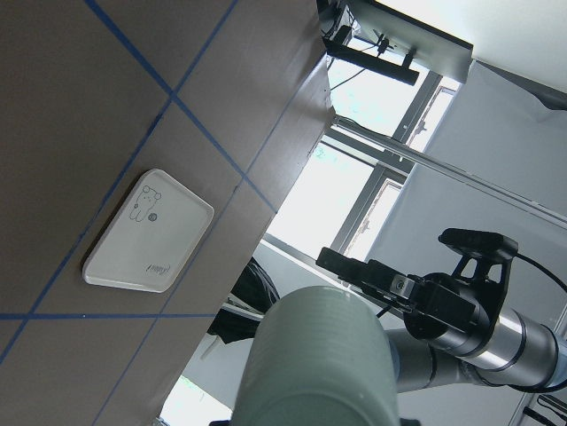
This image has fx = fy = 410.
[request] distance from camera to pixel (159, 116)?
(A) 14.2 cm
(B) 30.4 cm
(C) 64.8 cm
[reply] (C)
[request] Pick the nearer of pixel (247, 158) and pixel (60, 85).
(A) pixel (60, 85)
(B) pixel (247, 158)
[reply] (A)
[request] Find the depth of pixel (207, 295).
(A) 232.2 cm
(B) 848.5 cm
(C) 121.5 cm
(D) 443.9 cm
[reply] (C)
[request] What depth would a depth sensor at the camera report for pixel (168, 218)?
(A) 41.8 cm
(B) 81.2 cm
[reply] (B)
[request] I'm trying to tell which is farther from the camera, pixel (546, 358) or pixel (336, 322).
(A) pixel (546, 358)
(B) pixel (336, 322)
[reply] (A)
